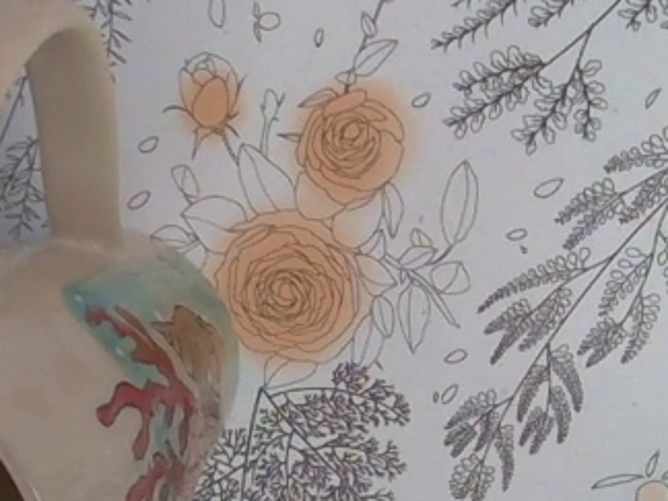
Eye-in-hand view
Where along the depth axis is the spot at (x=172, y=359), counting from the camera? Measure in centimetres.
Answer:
I'd estimate 18.1 centimetres.
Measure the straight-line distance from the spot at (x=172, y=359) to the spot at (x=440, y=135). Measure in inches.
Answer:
They're about 3.7 inches apart.
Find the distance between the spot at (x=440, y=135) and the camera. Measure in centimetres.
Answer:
I'd estimate 23.4 centimetres.
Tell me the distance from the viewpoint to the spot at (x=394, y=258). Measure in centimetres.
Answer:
Close to 24.0 centimetres.
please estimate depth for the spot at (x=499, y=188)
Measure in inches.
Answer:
That's 9.2 inches.
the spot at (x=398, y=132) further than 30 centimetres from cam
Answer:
No.
